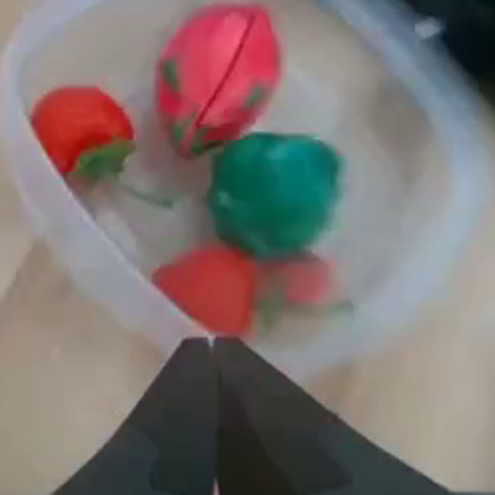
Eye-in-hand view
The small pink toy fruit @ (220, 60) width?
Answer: 2.2 inches.
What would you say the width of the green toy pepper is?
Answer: 1.8 inches.
